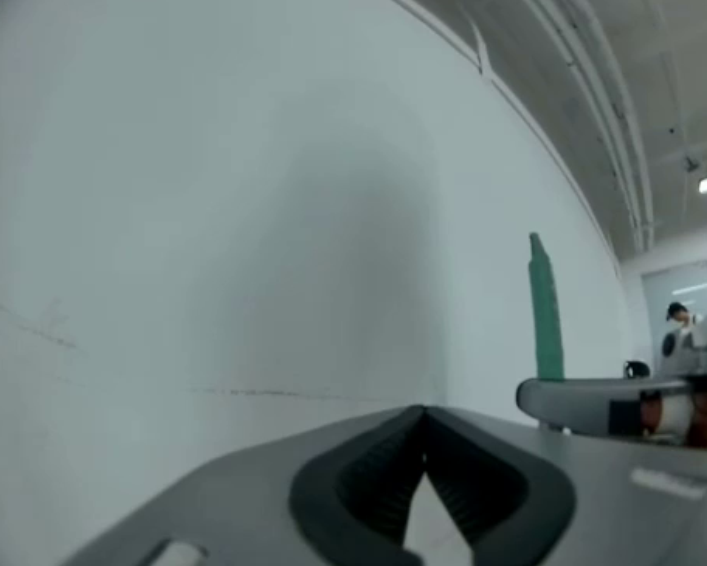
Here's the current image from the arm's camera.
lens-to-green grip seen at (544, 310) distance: 0.141 meters
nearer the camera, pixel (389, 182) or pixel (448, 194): pixel (389, 182)
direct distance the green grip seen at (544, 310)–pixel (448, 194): 0.236 meters
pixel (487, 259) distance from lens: 0.326 meters
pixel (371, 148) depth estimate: 0.271 meters
